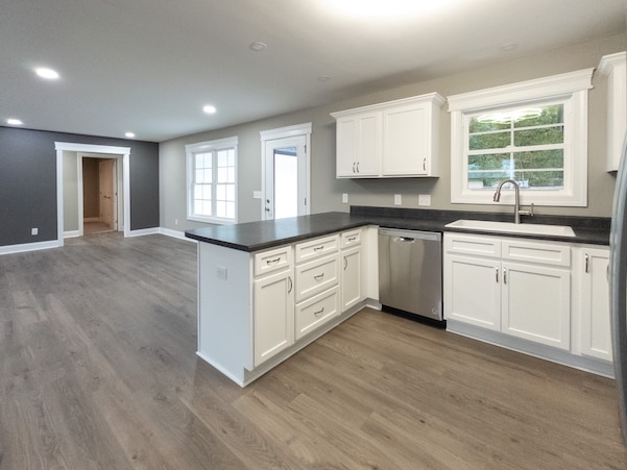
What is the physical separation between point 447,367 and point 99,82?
435cm

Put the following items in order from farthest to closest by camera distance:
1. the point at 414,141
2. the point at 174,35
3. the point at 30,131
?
the point at 30,131, the point at 414,141, the point at 174,35

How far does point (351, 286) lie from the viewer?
3.01 metres

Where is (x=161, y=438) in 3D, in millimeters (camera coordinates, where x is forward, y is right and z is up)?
(1565, -743, -993)

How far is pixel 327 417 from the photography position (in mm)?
1720

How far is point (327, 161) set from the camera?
433 centimetres

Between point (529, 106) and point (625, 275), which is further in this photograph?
point (529, 106)

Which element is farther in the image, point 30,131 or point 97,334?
point 30,131

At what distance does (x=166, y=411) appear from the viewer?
1.76 meters

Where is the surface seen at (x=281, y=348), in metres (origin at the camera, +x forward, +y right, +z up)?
(2.19, -0.22, -0.78)

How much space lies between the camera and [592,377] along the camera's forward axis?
81.3 inches

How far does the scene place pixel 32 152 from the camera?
20.2ft

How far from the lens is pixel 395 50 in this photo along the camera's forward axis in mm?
2718

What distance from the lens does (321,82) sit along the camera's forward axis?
138 inches

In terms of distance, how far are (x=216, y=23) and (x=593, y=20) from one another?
2661 millimetres

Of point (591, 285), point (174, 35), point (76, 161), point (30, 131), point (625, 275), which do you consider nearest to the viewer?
point (625, 275)

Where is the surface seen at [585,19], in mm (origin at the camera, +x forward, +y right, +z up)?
(2234, 1908, 1512)

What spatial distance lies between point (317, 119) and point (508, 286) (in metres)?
3.17

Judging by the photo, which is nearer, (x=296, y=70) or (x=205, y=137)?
(x=296, y=70)

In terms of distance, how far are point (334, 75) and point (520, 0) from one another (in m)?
1.68

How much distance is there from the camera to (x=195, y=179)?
23.1ft

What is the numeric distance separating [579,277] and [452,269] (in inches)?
32.2

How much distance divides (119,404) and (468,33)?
3426mm
